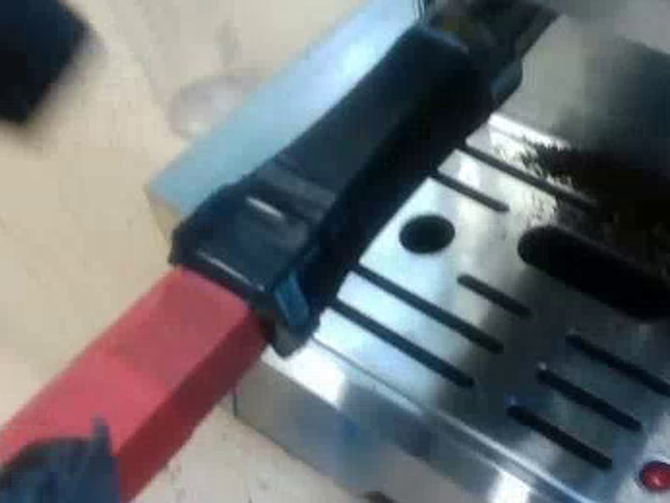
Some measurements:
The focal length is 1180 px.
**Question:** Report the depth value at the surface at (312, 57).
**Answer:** about 47.9 cm

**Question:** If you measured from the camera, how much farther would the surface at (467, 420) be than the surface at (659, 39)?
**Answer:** about 15.3 cm

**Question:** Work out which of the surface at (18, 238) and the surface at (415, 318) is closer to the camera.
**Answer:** the surface at (415, 318)

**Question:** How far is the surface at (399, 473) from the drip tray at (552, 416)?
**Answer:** about 5.1 cm

